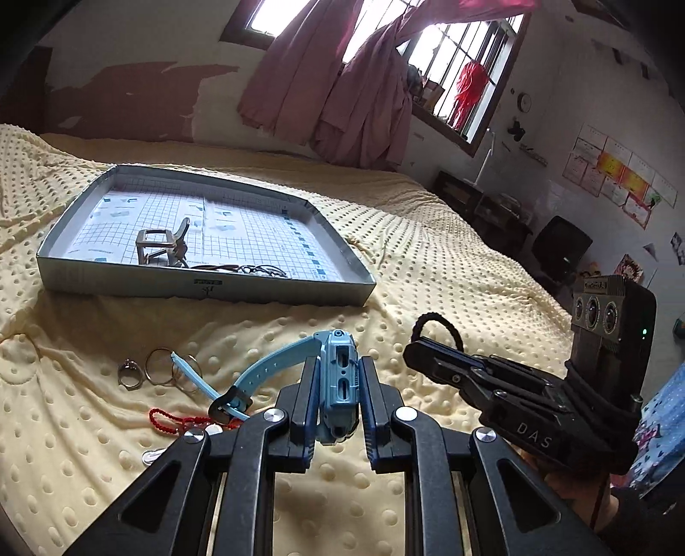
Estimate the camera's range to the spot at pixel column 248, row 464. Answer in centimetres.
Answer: 5.7cm
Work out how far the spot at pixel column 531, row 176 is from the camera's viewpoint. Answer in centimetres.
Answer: 169.1cm
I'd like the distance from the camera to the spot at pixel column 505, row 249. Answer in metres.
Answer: 1.795m
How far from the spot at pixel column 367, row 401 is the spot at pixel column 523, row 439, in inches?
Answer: 3.3in
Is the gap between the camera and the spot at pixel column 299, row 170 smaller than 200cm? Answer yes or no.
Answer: Yes
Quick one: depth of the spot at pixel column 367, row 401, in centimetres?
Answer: 9.0cm
